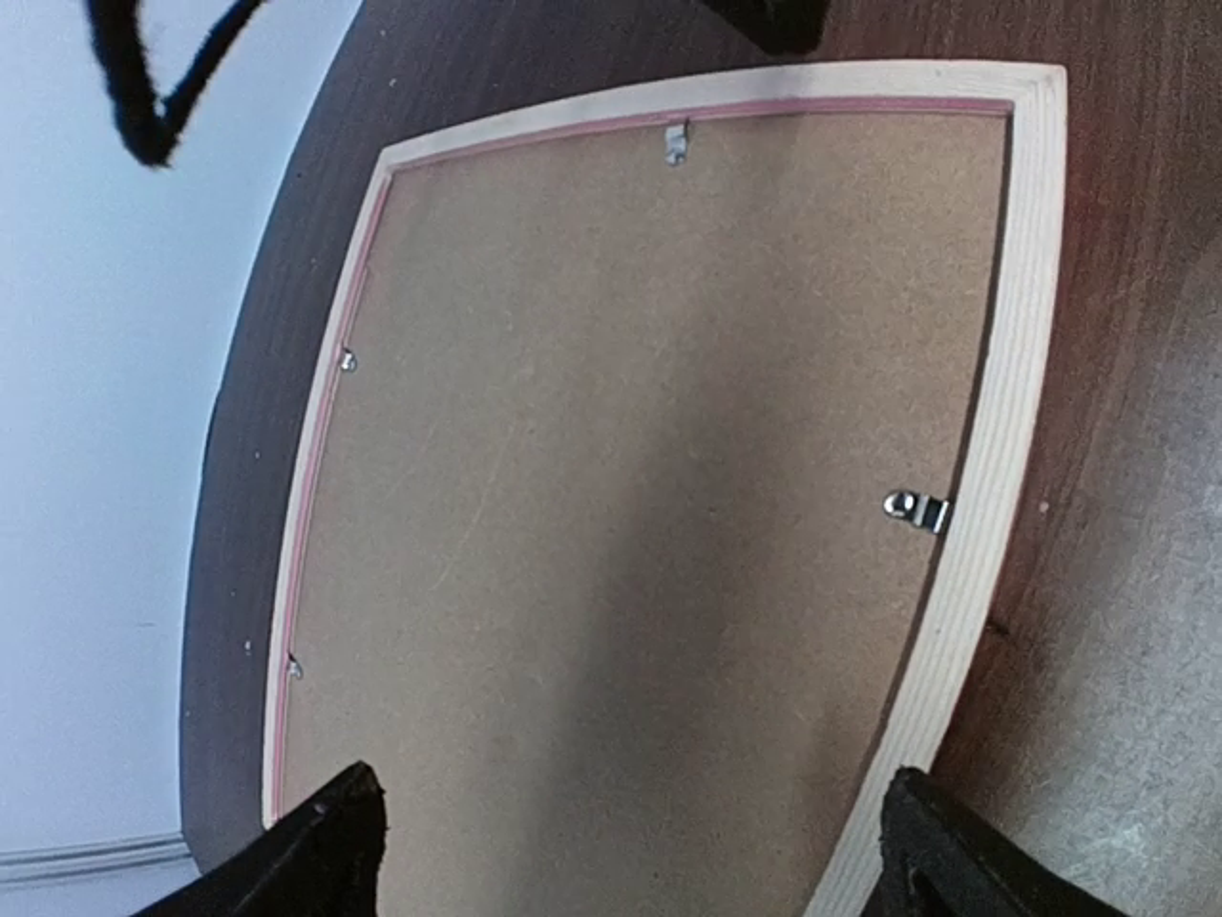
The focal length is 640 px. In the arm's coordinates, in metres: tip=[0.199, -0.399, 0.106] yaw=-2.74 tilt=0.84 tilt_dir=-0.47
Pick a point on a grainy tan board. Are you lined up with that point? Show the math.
Grainy tan board: at (613, 587)
Where the gripper would land if lowered vertically: (820, 717)
Gap right in the image ≈ -0.069 m
Gap up in the image ≈ 0.038 m
Image right, in the arm's axes = (cos(yaw), sin(yaw)) = (cos(-2.74), sin(-2.74)) = (-0.920, -0.391)
Image up, in the arm's axes = (-sin(yaw), cos(yaw)) = (0.391, -0.920)
Move = gap right * image right + gap up * image up = -0.069 * (-0.920, -0.391) + 0.038 * (0.391, -0.920) = (0.078, -0.008) m
Target = tip + move = (0.199, -0.399) + (0.078, -0.008) = (0.277, -0.407) m
Distance to move = sqrt(0.078^2 + (-0.008)^2) = 0.078 m
Lined up (within 0.02 m)? 0.078 >= 0.02, so no
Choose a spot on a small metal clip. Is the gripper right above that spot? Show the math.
Small metal clip: at (913, 507)
Where the gripper would land if lowered vertically: (820, 717)
Gap right in the image ≈ 0.027 m
Gap up in the image ≈ 0.057 m
Image right, in the arm's axes = (cos(yaw), sin(yaw)) = (cos(-2.74), sin(-2.74)) = (-0.920, -0.391)
Image up, in the arm's axes = (-sin(yaw), cos(yaw)) = (0.391, -0.920)
Move = gap right * image right + gap up * image up = 0.027 * (-0.920, -0.391) + 0.057 * (0.391, -0.920) = (-0.003, -0.063) m
Target = tip + move = (0.199, -0.399) + (-0.003, -0.063) = (0.196, -0.462) m
Distance to move = sqrt((-0.003)^2 + (-0.063)^2) = 0.063 m
Lined up (within 0.02 m)? 0.063 >= 0.02, so no
